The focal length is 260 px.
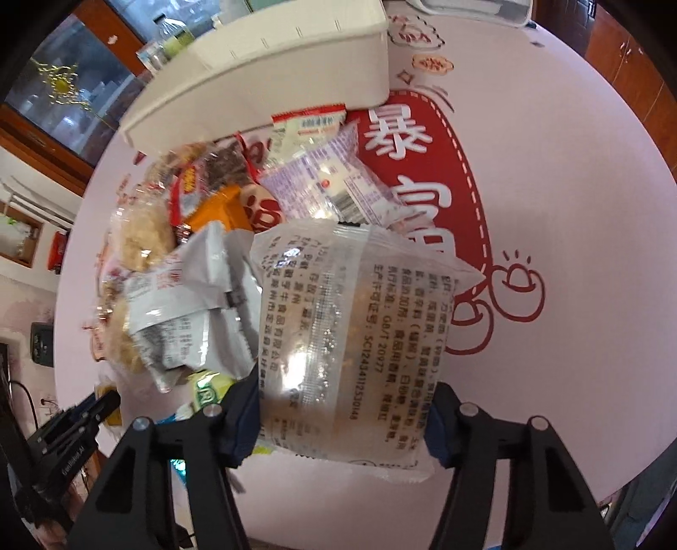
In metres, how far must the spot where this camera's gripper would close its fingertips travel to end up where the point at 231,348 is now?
0.06

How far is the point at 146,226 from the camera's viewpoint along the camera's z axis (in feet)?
0.56

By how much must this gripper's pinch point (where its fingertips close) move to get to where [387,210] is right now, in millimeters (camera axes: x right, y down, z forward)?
(24, -79, 2)

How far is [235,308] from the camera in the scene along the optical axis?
14.1 cm

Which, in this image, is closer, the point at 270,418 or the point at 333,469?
the point at 270,418

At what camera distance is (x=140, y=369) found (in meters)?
0.16

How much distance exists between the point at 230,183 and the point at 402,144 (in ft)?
0.46

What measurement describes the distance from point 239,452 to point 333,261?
0.07m

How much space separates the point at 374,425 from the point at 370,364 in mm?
24

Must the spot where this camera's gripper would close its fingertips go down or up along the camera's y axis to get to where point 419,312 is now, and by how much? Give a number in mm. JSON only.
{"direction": "up", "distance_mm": 30}

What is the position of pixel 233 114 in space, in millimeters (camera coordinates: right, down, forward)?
(-100, -168, 189)

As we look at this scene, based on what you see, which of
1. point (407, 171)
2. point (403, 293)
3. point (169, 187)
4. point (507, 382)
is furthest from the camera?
point (169, 187)

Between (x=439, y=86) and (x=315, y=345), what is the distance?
0.27 m

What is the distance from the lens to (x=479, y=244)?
5.76 inches

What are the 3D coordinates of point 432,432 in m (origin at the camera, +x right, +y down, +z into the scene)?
(0.033, 0.050, 0.078)

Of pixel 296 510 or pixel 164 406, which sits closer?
pixel 296 510

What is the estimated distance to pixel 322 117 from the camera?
0.18 meters

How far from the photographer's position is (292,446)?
8.8 centimetres

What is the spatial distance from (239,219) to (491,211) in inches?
6.89

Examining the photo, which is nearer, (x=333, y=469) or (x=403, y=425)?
(x=403, y=425)

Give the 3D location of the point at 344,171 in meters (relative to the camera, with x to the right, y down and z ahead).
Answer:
(0.003, -0.065, 0.132)

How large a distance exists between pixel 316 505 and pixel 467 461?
136mm

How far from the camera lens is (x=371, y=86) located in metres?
0.16

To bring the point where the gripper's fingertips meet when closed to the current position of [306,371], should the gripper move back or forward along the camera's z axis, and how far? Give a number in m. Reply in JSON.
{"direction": "back", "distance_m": 0.043}

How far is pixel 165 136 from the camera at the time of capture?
200mm

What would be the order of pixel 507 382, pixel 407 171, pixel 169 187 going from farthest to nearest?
pixel 169 187 → pixel 407 171 → pixel 507 382

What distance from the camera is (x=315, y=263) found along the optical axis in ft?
0.29
